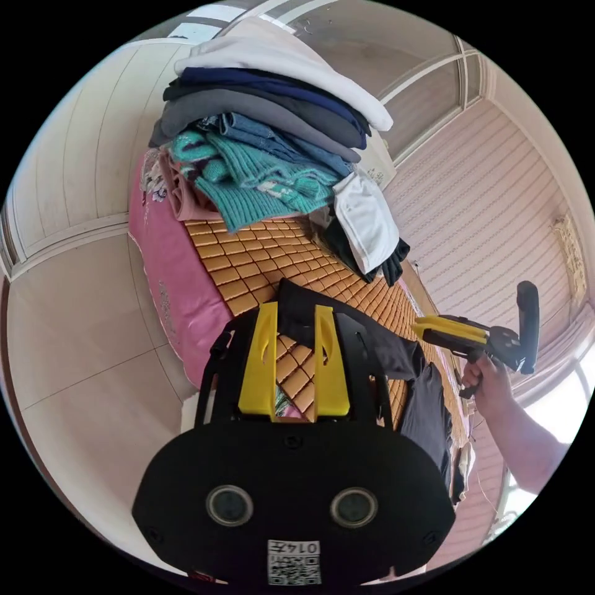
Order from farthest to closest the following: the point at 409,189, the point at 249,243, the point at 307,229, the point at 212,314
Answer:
the point at 409,189 > the point at 307,229 > the point at 249,243 > the point at 212,314

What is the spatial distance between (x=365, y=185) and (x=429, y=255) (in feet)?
5.293

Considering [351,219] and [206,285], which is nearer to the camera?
[206,285]

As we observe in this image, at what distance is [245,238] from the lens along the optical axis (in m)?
0.294

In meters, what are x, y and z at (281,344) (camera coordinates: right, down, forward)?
(-0.027, 0.057, 0.235)

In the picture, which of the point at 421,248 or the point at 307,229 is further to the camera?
the point at 421,248

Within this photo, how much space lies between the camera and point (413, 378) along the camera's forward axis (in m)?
0.413

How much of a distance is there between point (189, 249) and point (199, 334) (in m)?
0.125

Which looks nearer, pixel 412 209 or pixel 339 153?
pixel 339 153

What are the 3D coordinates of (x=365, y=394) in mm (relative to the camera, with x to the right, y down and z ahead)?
(27, 38, 65)

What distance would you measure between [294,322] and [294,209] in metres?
0.192

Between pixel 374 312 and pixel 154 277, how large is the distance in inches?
20.52

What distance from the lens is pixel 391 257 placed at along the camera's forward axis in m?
0.453

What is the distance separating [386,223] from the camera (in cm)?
35.9

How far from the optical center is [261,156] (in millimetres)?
170

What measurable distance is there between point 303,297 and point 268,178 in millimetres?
181

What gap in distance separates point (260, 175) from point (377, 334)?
396 mm

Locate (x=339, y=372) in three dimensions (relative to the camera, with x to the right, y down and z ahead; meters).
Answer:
(0.018, 0.031, 0.075)

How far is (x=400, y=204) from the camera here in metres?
1.343

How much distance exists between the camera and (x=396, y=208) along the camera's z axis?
4.544 ft

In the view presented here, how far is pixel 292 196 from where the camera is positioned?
0.823 feet

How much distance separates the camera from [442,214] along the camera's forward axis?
3.785 ft

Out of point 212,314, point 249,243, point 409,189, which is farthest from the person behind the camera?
point 409,189
